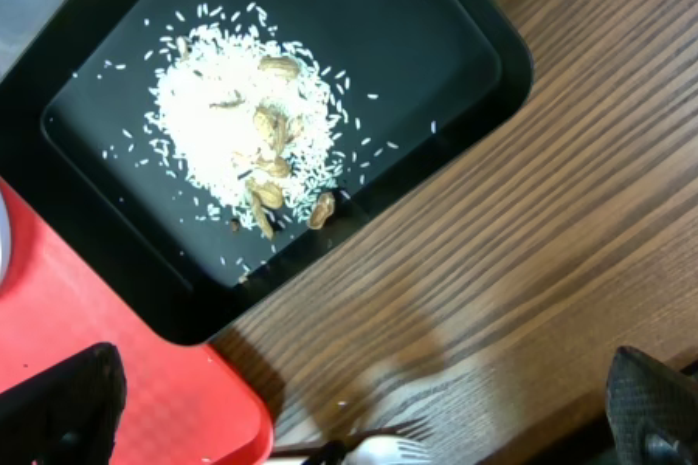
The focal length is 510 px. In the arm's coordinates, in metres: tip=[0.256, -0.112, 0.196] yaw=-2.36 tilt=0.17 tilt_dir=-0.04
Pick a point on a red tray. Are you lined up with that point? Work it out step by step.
Red tray: at (194, 419)
Going straight down, the gripper lands at: (407, 139)
Error right in the picture ≈ -0.155 m
Error up in the picture ≈ -0.224 m
Picture right, in the arm's axes = (cos(yaw), sin(yaw)) = (cos(-2.36), sin(-2.36)) = (-0.710, -0.704)
Picture up, in the arm's axes = (-sin(yaw), cos(yaw)) = (0.704, -0.710)
Move = error right × picture right + error up × picture up = -0.155 × (-0.710, -0.704) + (-0.224) × (0.704, -0.710) = (-0.048, 0.268) m
Target = tip + move = (0.256, -0.112) + (-0.048, 0.268) = (0.208, 0.156) m
Length of the move = √((-0.048)² + 0.268²) = 0.272 m
Lined up (within 0.02 m)? 0.272 ≥ 0.02, so no
